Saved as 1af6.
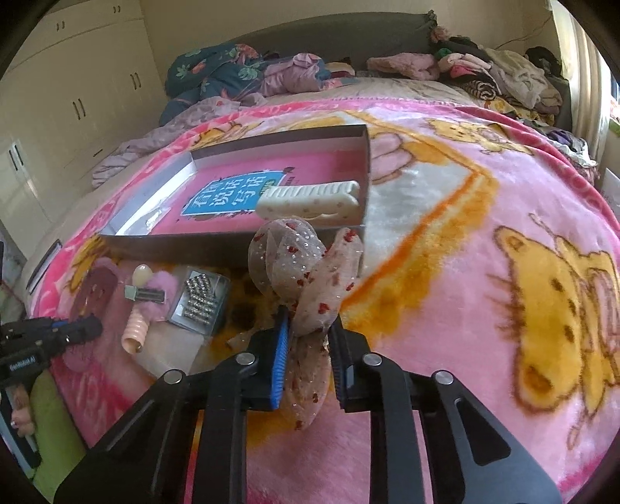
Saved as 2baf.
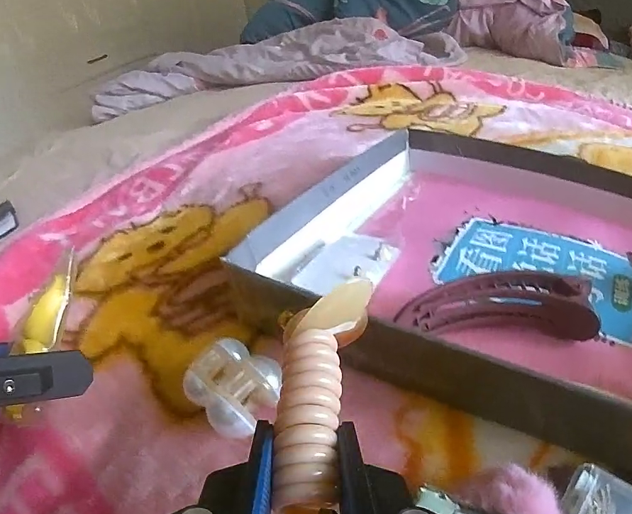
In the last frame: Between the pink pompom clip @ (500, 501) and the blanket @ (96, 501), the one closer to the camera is the pink pompom clip.
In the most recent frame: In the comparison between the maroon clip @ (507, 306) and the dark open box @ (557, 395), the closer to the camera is the dark open box.
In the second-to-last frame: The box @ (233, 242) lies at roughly one hundred fifty-six millimetres from the camera.
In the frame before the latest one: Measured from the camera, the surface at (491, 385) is eighty-six millimetres away.
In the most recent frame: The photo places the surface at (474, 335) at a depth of two hundred millimetres.
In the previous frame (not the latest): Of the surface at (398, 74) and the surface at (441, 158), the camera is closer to the surface at (441, 158).
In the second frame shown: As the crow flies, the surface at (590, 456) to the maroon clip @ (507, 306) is eighty millimetres.
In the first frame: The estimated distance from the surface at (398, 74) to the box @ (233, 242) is one thousand six hundred fifty millimetres.
